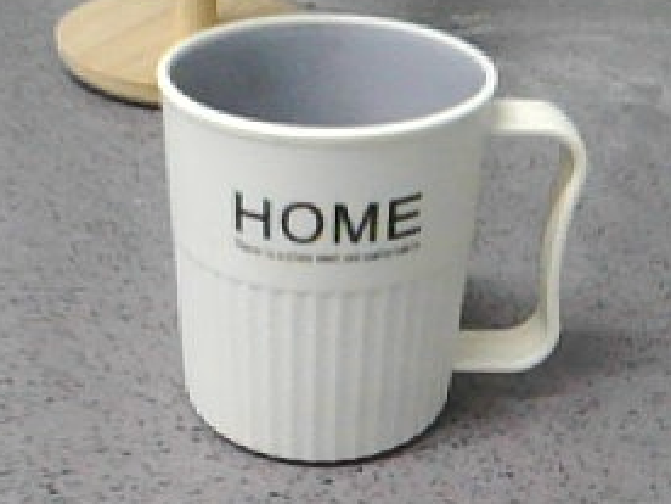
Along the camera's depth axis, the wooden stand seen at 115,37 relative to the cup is farther.
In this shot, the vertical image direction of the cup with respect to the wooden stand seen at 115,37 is down.
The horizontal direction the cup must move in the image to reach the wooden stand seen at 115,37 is left.
